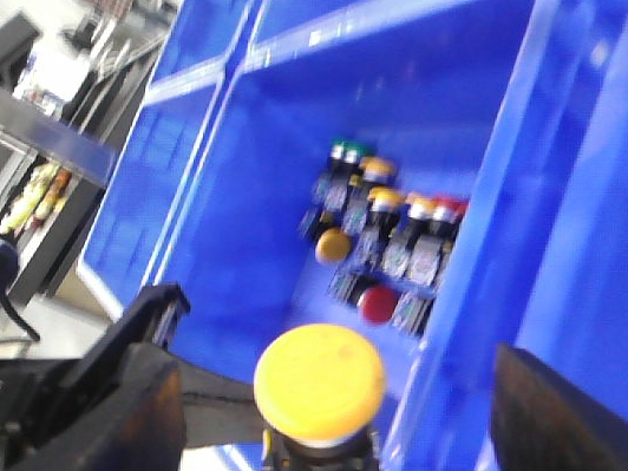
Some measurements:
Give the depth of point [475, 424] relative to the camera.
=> 270 millimeters
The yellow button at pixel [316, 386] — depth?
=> 162 millimeters
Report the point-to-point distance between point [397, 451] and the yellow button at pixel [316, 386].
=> 114 millimeters
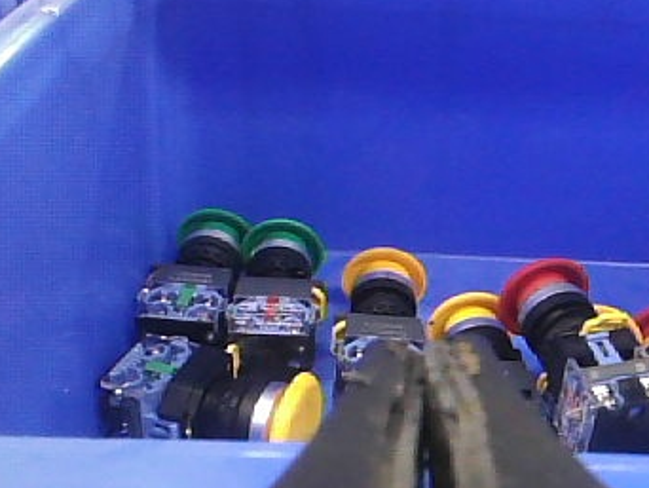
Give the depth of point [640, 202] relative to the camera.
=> 452 millimeters
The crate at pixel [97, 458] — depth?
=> 144 millimeters
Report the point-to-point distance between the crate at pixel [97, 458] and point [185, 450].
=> 12 millimeters
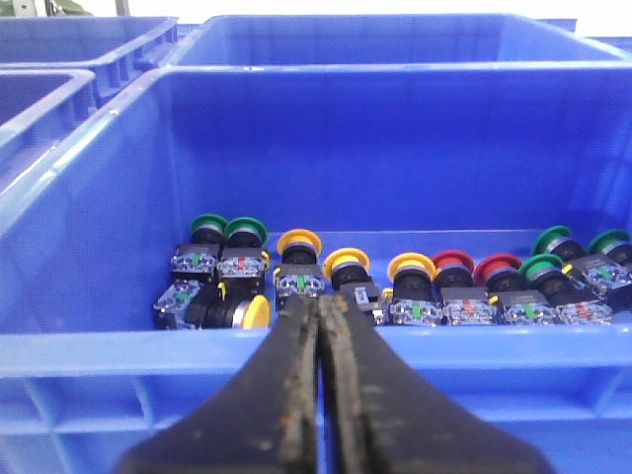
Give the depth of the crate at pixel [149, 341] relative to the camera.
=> 136 millimeters
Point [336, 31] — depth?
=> 683 millimeters
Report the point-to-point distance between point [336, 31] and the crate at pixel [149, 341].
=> 625 millimeters
